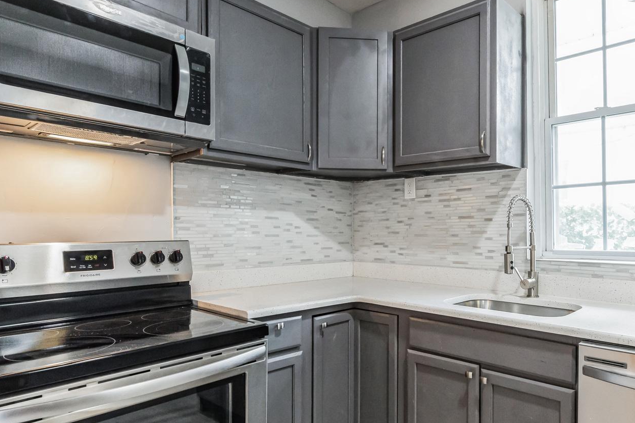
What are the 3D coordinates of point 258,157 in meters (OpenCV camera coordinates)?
(-0.26, -0.25, 2.25)

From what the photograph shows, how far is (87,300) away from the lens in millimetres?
1915

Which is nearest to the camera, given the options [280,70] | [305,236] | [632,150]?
[632,150]

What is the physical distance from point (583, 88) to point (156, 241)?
211 cm

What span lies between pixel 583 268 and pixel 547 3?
138 cm

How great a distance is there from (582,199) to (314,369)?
1.50 meters

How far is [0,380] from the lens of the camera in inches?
48.6

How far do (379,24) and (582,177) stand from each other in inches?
66.0

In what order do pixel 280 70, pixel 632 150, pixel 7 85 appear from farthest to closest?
pixel 280 70
pixel 632 150
pixel 7 85

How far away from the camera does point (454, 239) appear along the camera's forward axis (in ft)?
8.22

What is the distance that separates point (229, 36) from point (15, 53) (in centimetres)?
84

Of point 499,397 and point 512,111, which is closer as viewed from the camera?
point 499,397

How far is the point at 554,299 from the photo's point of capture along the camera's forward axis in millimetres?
2024

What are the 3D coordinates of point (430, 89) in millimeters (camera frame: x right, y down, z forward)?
(589, -624, 2307)

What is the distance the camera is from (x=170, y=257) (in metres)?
2.14

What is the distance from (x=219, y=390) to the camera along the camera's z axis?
164 cm

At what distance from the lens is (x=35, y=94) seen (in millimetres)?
1589

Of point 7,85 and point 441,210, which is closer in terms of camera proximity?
point 7,85

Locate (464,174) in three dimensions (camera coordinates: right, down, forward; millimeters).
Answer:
(826, -207, 2475)

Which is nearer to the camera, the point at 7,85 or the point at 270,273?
the point at 7,85

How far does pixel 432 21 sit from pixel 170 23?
4.03 feet

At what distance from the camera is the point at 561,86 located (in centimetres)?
219

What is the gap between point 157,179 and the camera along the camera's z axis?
2274mm
